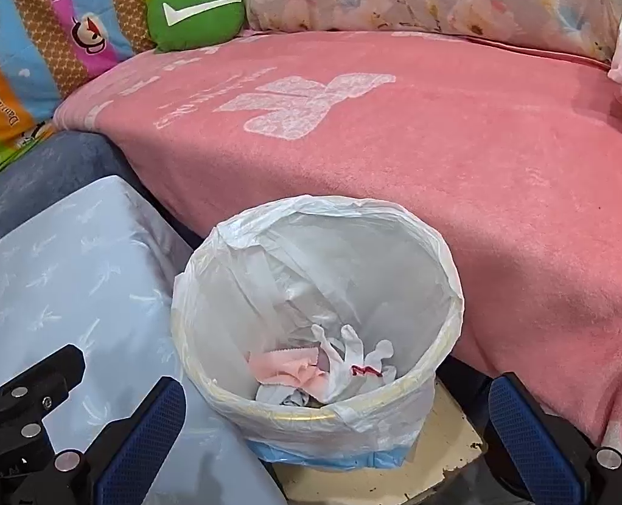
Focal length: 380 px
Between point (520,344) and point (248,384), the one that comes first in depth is point (520,344).
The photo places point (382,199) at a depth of 14.9in.
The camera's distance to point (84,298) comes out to 14.6in.
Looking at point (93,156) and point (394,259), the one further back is point (93,156).
